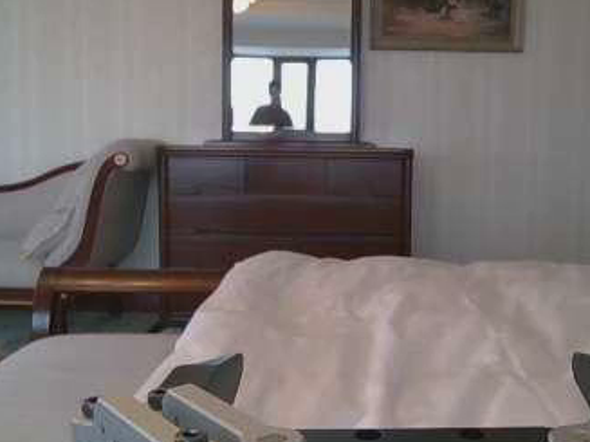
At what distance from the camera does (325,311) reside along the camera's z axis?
1282 mm

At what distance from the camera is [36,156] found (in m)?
3.763

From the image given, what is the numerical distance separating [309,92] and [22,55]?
144.9 centimetres

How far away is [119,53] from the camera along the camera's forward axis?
368.6cm

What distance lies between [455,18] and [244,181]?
55.03 inches

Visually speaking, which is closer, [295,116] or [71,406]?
[71,406]

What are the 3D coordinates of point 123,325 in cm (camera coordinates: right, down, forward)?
(-79.5, 49.2, 346.2)

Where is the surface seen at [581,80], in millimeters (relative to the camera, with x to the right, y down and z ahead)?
(1508, -739, 3596)

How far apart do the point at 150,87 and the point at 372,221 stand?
135.6 centimetres

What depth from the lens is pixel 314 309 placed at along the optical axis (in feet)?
4.260

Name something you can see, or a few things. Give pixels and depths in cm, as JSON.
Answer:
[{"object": "bed", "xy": [509, 323], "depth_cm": 113.4}]

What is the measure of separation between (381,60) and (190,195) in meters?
1.211

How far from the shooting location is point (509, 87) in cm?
361.8

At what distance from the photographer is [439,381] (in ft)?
2.850

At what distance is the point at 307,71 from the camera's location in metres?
3.637

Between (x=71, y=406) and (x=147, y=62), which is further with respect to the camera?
(x=147, y=62)

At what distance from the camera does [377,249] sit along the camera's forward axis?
10.720 feet

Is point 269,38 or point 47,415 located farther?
point 269,38
